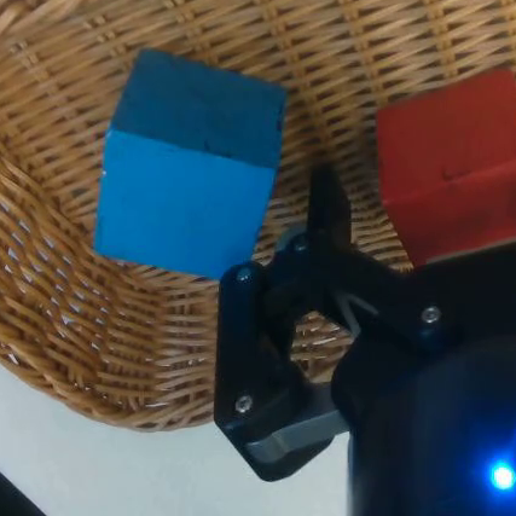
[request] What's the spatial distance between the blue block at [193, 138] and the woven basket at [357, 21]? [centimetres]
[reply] 7.0 cm.
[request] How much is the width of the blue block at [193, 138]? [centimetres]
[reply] 4.8 cm.
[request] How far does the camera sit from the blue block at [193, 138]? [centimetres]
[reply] 21.6 cm.
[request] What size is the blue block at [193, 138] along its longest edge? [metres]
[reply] 0.067 m.
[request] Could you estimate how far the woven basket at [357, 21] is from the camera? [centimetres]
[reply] 24.4 cm.
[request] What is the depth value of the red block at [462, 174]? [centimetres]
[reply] 22.3 cm.
